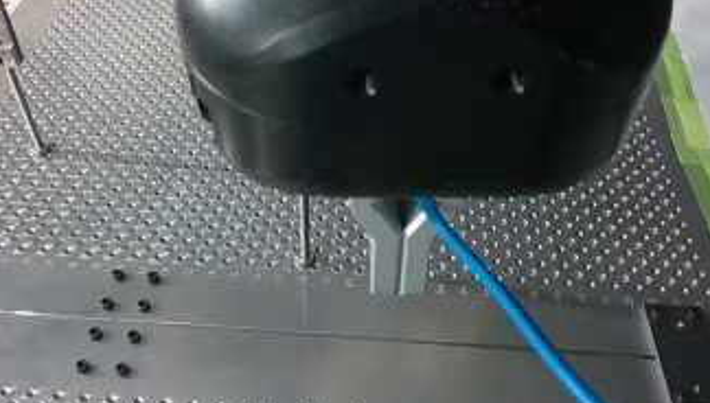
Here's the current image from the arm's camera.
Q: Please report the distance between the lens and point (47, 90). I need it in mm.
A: Its depth is about 751 millimetres.
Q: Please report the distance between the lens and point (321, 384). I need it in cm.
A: 50.3 centimetres or so.
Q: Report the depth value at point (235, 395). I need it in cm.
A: 49.3 centimetres, roughly.
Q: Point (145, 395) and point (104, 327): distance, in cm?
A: Estimated: 7.6 centimetres.
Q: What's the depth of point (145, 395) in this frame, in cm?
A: Point (145, 395) sits about 49.0 centimetres away.
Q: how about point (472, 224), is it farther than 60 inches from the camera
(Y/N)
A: N
